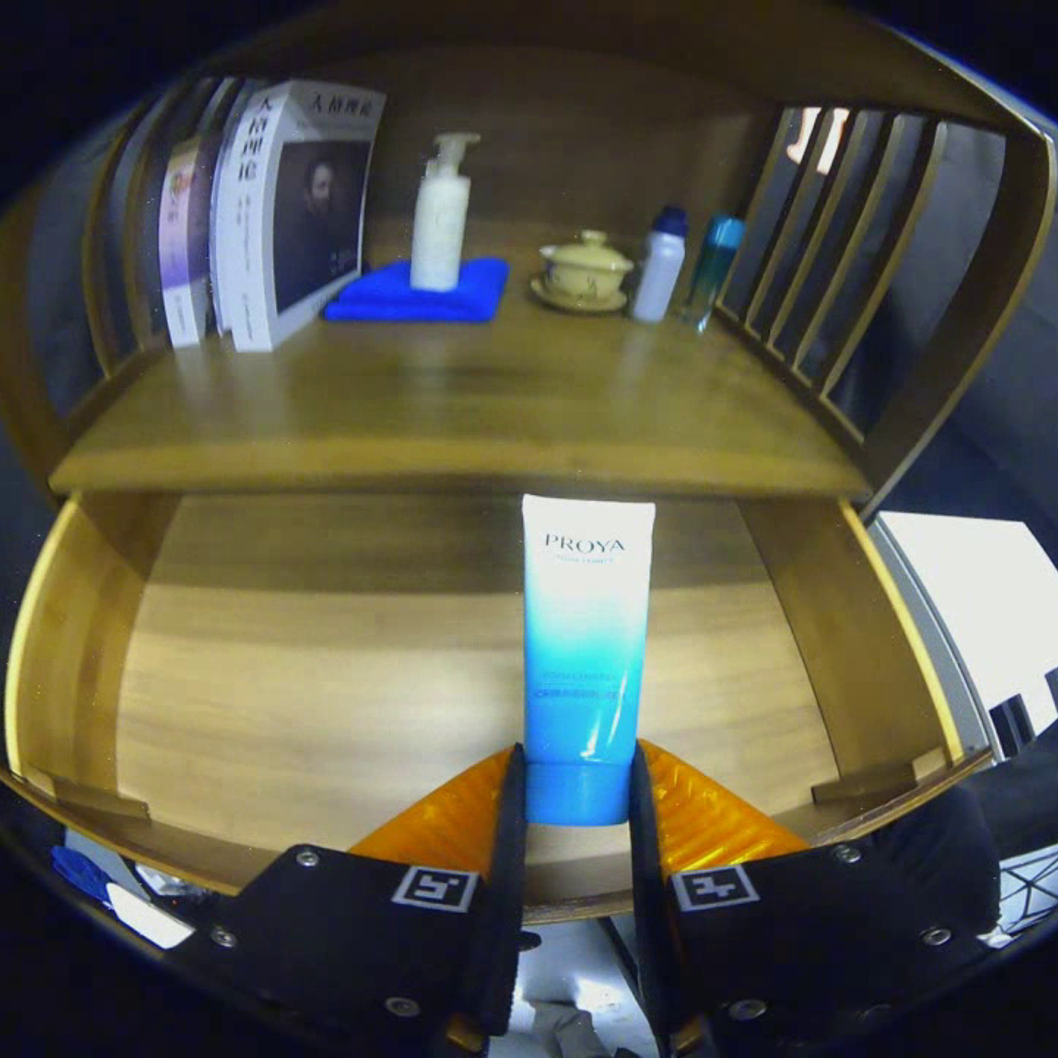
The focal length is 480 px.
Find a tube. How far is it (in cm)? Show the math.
Position in the image: (585, 647)
Edge pixels: (525, 661), (644, 661)
Size in pixels = 644 - 525 = 119 px
Real size ≈ 3.2 cm
Distance from the camera = focal length * real size / size in pixels = 480 * 3.2 / 119 = 12.9 cm
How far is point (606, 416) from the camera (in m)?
0.274
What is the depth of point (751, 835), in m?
0.080
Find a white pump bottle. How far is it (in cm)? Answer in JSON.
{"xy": [441, 215], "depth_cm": 28.4}
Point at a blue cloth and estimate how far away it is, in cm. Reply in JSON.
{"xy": [416, 296], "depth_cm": 31.4}
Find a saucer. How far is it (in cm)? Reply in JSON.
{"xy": [581, 304], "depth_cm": 36.1}
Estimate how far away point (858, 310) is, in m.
0.270
